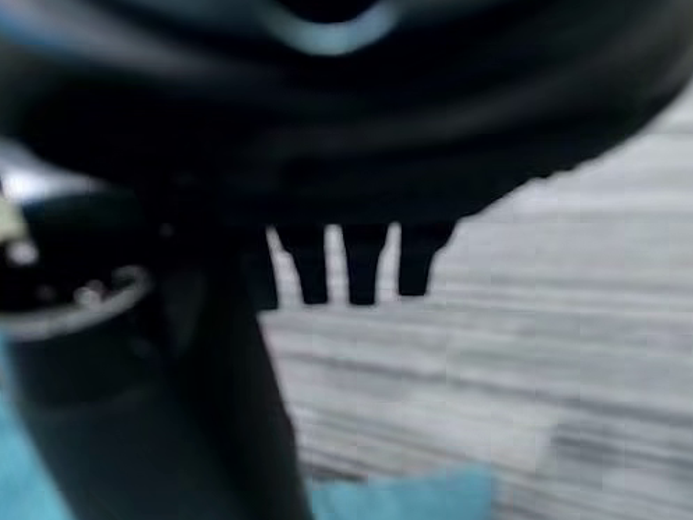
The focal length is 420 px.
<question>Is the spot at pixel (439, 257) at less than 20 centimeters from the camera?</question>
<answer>No.</answer>
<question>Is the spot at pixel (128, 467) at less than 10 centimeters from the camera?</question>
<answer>Yes.</answer>
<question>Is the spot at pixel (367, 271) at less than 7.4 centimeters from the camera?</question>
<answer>No.</answer>
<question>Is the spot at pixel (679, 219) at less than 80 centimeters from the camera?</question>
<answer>Yes.</answer>
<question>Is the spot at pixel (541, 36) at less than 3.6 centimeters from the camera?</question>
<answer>No.</answer>
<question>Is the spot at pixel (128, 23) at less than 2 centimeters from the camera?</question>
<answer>No.</answer>
